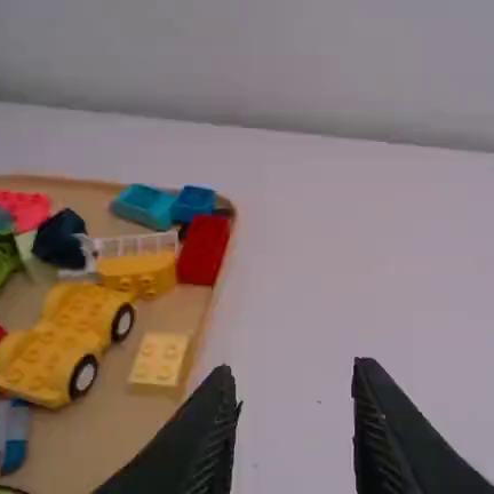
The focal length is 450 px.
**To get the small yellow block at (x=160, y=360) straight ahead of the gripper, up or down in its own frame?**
down

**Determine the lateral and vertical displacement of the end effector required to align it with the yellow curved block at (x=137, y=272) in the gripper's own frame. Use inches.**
left 4.8 and down 4.5

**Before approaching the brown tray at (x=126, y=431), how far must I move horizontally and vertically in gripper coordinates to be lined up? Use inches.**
left 4.3 and down 6.9

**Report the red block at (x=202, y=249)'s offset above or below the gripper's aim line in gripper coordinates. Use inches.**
down 4.6

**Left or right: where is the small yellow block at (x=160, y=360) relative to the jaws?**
left

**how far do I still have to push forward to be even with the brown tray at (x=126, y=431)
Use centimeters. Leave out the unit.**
13.0

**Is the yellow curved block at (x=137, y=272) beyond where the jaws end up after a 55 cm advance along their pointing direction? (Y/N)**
N.

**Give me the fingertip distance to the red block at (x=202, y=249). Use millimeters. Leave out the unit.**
299

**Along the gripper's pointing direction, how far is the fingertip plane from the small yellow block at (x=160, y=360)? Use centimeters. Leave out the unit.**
16.5

